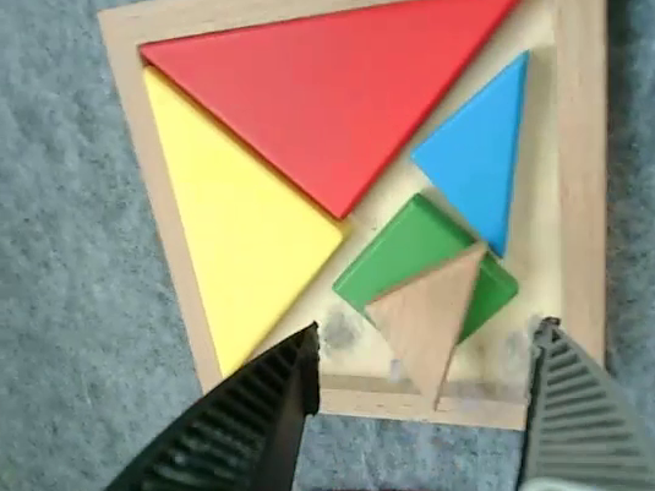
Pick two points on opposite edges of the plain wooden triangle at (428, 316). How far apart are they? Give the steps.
Physical size ~ 2.3 cm
Edges: (374, 299), (462, 327)
Size in the image = sqrt((462 - 374)**2 + (327 - 299)**2) = 92 px
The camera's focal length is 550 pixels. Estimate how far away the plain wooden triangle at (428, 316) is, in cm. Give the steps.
Distance from the camera = focal length * physical size / size in the image = 550 * 2.3 / 92 = 13.8 cm
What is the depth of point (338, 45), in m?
0.13
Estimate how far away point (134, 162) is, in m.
0.17
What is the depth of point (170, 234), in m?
0.16
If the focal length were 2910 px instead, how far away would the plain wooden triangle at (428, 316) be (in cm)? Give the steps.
Distance from the camera = focal length * physical size / size in the image = 2910 * 2.3 / 92 = 72.7 cm
